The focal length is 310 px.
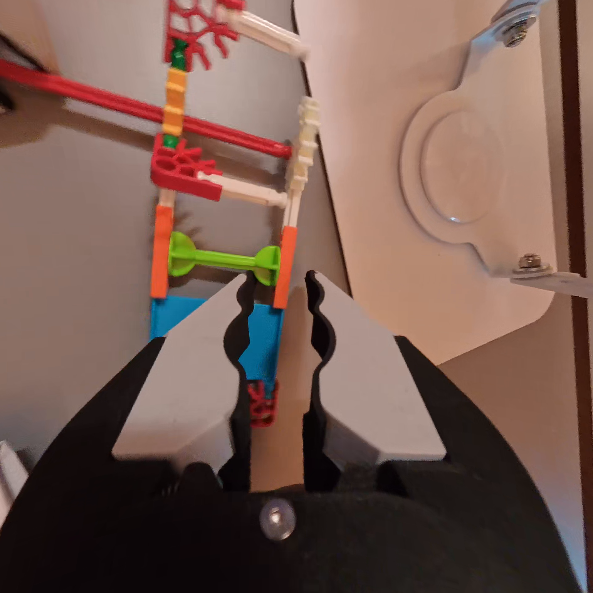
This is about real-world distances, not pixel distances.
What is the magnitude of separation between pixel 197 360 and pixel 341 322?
0.151ft

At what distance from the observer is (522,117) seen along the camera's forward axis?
210mm

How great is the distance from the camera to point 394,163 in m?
0.179

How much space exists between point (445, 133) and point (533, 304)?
14.0cm

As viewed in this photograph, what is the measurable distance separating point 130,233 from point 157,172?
41mm

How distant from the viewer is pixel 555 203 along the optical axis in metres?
0.237

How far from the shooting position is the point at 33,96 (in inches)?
4.60

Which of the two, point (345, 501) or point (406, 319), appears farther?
point (406, 319)

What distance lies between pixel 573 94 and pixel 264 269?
0.865 feet

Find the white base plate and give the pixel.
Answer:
[392, 54]

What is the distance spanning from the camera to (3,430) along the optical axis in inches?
4.71

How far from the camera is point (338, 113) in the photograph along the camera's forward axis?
163mm

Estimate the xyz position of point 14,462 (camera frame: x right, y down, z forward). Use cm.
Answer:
(-10.5, 6.1, 10.7)

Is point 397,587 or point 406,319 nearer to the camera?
point 397,587

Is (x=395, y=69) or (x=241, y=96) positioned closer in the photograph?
(x=241, y=96)

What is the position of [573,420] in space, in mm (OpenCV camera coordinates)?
(230, 104, 269)

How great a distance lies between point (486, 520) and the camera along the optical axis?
0.054 metres

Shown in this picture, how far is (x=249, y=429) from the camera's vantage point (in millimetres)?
77
